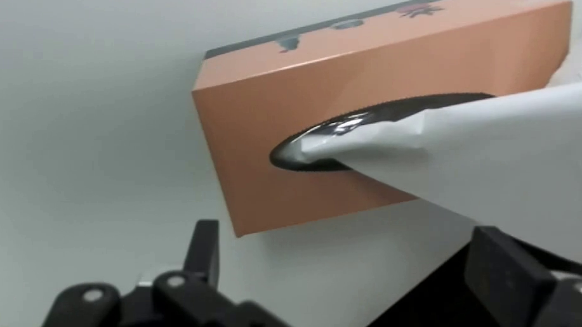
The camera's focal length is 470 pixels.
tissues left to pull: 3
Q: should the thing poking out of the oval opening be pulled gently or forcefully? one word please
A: gently
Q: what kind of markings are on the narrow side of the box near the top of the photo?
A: small dark printed shapes
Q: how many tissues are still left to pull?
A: there are 3 tissues left to pull.
Q: Roughly how far is the box seen at (251, 160) from the point at (16, 130) in the actual scene, in m? Round it.
A: 0.25 m
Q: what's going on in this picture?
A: a tissue is sticking out of the oval opening of an orange-brown box on a pale surface, with black gripper fingers at the bottom of the view.
